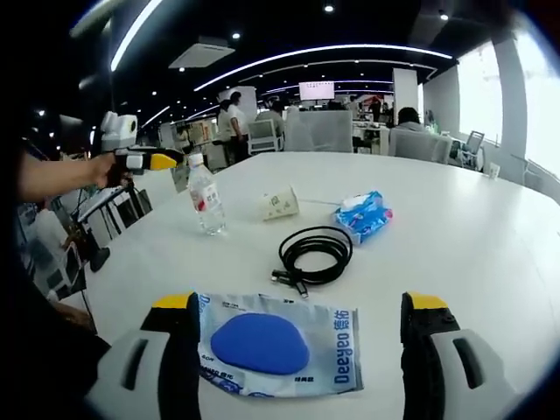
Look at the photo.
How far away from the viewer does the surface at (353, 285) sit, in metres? Approximately 0.246 metres.
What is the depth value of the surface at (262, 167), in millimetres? Approximately 868 millimetres.
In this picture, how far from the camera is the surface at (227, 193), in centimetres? Approximately 61.2 centimetres.
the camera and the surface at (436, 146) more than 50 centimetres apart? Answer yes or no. Yes.
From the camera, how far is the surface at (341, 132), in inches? Approximately 42.9 inches.
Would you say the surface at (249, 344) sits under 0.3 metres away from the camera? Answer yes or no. Yes.
